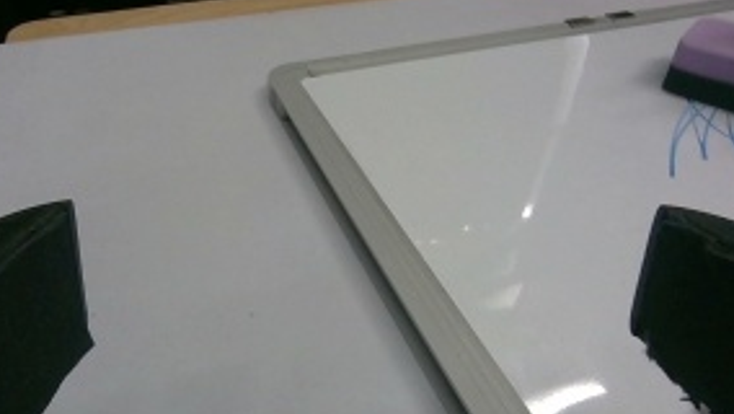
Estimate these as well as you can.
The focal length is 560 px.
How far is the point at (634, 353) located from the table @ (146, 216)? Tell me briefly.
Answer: The Euclidean distance from the point at (634, 353) to the table @ (146, 216) measures 0.195 metres.
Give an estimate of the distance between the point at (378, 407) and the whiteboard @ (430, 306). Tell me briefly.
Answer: The straight-line distance between the point at (378, 407) and the whiteboard @ (430, 306) is 0.039 metres.
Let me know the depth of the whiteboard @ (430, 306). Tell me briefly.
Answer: Along the camera's viewing axis, the whiteboard @ (430, 306) is 0.197 metres out.
